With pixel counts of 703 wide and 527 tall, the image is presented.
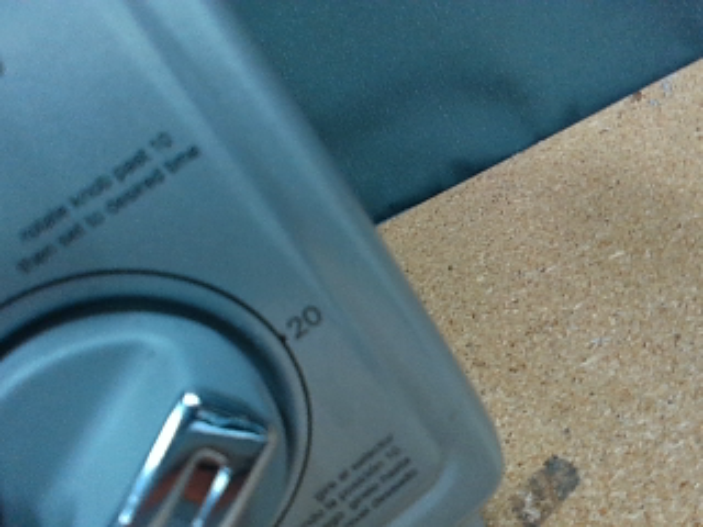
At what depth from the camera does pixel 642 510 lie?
0.542 ft

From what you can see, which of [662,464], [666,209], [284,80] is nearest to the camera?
[662,464]

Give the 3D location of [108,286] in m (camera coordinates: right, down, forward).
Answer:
(-0.027, 0.003, 0.072)

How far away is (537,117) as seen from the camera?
341 millimetres

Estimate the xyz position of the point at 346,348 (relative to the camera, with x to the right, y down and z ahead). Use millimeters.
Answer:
(-2, 11, 82)

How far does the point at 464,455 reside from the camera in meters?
0.094

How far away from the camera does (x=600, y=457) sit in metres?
0.182

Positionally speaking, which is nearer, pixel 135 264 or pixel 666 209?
pixel 135 264

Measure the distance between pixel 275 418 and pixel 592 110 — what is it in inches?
11.92

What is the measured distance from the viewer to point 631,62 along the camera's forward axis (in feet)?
1.091

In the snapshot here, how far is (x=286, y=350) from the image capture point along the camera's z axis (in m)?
0.080

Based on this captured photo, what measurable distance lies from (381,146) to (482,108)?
0.054m

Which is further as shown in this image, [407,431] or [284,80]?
[284,80]

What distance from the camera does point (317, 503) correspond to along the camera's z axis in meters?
0.087

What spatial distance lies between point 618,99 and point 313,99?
0.152m

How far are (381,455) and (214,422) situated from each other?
0.086 ft

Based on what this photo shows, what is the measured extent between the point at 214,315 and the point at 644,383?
0.155 metres

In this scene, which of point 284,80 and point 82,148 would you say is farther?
point 284,80

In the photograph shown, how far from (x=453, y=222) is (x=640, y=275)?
0.339ft

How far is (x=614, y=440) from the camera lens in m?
0.184

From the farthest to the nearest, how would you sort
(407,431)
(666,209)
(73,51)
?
(666,209)
(407,431)
(73,51)

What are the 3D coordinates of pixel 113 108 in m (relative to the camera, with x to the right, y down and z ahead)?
(-0.025, -0.015, 0.068)

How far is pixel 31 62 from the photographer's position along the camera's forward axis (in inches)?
2.54
